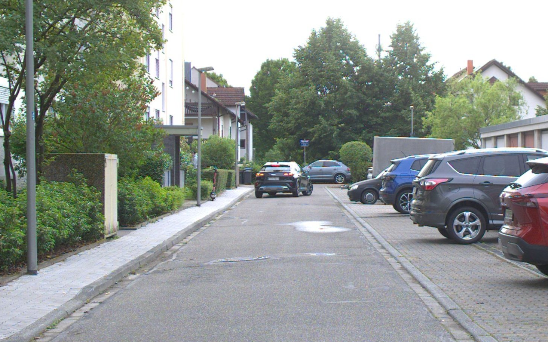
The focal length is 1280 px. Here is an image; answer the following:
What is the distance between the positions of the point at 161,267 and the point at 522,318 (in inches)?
298

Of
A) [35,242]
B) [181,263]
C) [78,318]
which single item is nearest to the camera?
[78,318]

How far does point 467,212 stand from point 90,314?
1119 cm

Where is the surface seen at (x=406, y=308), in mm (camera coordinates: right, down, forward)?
(1327, 1374, 12854)

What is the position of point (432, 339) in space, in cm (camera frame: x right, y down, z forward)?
(134, 141, 1074)

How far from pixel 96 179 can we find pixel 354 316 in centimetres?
1093

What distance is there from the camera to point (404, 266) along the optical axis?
59.3ft

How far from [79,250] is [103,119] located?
9.51 meters

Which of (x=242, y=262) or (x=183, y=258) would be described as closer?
(x=242, y=262)

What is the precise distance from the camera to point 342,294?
14083 mm

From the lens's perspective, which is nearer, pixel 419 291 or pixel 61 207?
pixel 419 291

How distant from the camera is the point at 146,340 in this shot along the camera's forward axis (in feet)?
35.6

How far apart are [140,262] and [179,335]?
726cm

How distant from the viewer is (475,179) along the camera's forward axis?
75.4ft

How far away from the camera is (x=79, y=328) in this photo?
11.8 m

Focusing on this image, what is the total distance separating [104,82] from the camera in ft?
77.0

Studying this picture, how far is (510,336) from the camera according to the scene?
10.9 meters

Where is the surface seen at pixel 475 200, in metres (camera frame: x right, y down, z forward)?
(3.60, 0.53, 22.89)

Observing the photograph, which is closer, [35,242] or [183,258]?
[35,242]

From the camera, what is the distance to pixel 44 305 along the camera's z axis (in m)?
13.1

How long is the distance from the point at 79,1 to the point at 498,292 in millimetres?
8413

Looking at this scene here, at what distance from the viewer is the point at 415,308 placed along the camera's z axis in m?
12.9

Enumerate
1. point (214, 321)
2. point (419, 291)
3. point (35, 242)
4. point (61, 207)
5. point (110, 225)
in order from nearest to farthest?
point (214, 321) < point (419, 291) < point (35, 242) < point (61, 207) < point (110, 225)
